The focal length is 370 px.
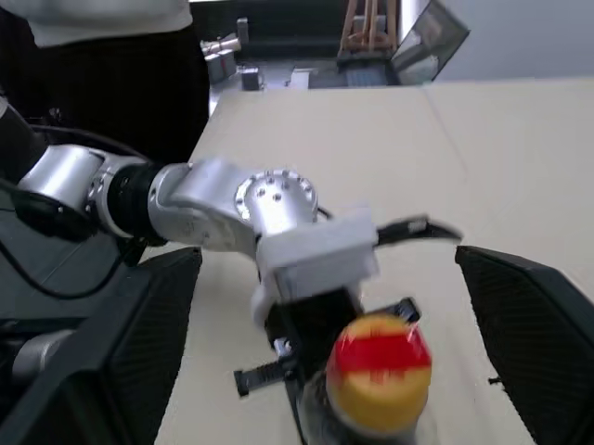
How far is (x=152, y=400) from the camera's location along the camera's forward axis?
0.226 feet

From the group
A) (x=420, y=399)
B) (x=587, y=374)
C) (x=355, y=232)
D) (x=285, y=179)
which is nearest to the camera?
(x=587, y=374)

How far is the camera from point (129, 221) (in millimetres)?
276

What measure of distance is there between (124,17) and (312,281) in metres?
0.61

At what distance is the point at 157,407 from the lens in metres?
0.07

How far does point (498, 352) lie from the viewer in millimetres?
83

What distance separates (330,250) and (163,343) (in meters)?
0.10

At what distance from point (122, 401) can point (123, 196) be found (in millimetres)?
240

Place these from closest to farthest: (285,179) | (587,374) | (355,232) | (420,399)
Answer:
(587,374), (420,399), (355,232), (285,179)

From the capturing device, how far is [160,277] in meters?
0.08

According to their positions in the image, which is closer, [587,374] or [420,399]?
[587,374]

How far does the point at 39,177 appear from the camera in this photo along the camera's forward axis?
0.905 feet

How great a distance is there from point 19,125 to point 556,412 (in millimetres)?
346

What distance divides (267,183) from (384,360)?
6.14 inches

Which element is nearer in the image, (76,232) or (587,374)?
(587,374)

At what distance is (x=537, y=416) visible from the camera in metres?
0.07

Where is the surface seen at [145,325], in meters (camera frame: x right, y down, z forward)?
(-0.027, 0.019, 0.067)

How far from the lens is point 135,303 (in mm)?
68

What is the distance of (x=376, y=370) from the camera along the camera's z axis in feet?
0.37

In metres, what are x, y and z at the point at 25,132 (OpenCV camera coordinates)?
(-0.205, -0.069, 0.279)

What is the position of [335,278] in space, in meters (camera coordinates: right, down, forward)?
(0.020, 0.026, 0.166)

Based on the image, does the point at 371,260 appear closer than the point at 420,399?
No

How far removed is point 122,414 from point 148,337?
0.01 m
